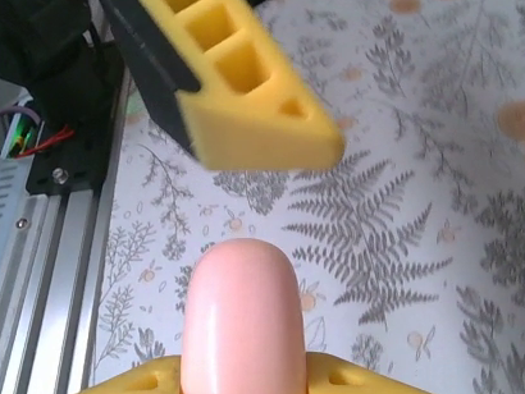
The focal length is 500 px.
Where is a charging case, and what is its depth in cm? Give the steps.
Pixel: (245, 358)
Edge pixels: (181, 368), (306, 368)
Size in the image = 306 - 181 = 125 px
True size ≈ 2.0 cm
Depth = focal length · true size / size in the image = 500 · 2.0 / 125 = 8.0 cm
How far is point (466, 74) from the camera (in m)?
0.400
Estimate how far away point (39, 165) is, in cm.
44.2
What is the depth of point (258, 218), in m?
0.365
